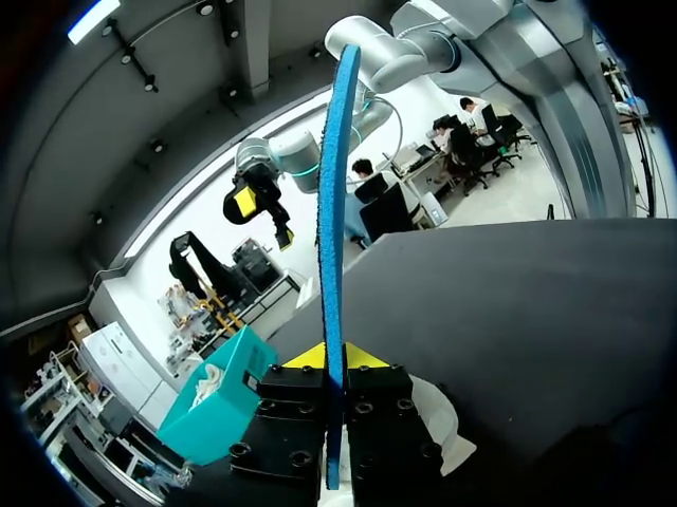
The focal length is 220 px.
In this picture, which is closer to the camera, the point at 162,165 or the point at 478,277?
the point at 478,277

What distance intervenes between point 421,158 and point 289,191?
207.9 centimetres

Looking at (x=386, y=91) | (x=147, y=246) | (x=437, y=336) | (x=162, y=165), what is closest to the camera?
(x=437, y=336)

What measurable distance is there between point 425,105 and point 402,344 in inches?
186.81

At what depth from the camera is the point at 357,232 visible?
6.952 ft

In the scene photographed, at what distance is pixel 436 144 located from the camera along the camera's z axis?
318.6 centimetres

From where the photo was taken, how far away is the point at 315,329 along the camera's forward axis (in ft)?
2.124

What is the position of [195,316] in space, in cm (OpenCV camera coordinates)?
(-209.8, 85.2, 275.9)

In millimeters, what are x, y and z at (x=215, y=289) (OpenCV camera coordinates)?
(-1412, 361, 2313)

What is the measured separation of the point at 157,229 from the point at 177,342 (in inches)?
68.79

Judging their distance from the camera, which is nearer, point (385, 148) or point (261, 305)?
point (261, 305)

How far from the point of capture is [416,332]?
0.354 m

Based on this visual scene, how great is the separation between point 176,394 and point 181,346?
0.750 metres

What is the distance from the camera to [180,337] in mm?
2634

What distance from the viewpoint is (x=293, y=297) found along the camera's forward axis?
3.118 m

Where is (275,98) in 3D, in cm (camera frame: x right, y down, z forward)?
(-91.0, -238.3, 260.8)

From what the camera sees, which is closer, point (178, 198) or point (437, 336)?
point (437, 336)

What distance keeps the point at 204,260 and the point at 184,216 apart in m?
1.237

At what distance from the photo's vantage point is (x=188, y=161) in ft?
7.830

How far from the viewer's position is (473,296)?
32.0 centimetres

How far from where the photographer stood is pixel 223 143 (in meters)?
2.501

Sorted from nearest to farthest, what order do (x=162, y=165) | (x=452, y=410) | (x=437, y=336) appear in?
(x=452, y=410)
(x=437, y=336)
(x=162, y=165)

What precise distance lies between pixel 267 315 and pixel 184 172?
2.380 metres
